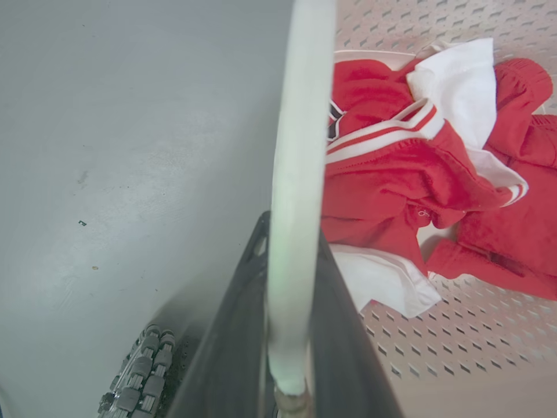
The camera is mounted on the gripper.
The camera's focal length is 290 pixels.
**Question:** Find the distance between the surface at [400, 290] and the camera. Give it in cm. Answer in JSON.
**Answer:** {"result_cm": 21}

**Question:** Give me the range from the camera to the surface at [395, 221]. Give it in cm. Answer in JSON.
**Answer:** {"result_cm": 22}

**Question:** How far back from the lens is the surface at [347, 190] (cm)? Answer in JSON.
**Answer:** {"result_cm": 21}

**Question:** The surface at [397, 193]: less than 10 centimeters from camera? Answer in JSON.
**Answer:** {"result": false}

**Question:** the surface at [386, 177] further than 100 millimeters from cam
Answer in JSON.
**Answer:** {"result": true}

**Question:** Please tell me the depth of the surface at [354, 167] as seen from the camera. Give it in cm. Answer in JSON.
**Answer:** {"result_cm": 21}

